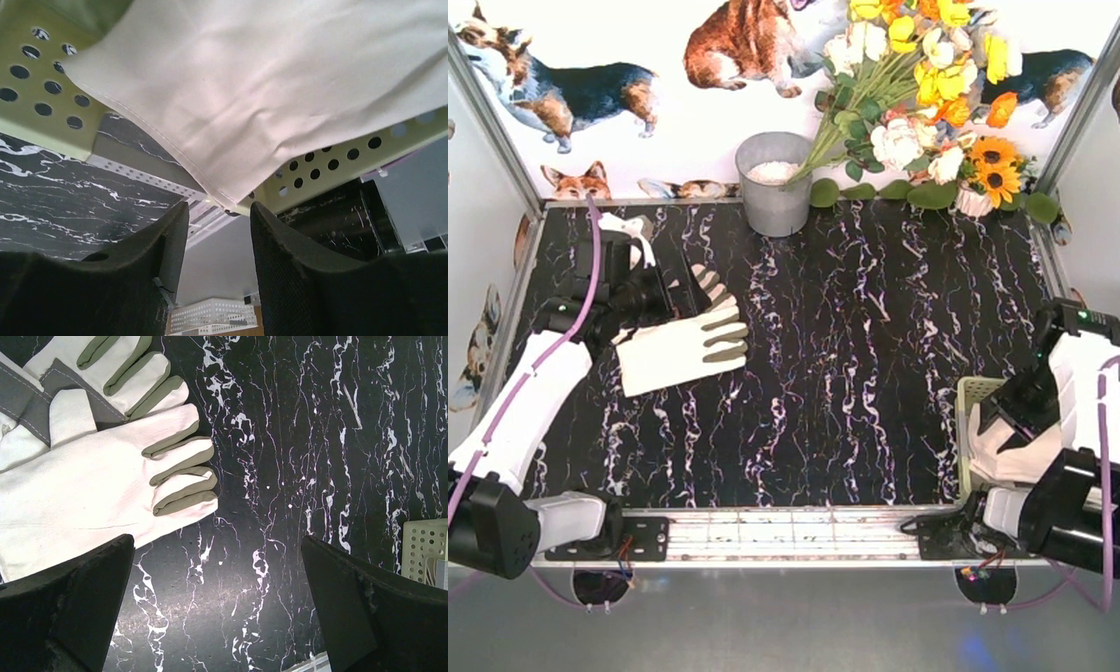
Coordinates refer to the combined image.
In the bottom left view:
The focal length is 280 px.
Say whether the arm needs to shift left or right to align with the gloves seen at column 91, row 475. left
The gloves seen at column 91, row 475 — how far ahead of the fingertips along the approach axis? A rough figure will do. 5 in
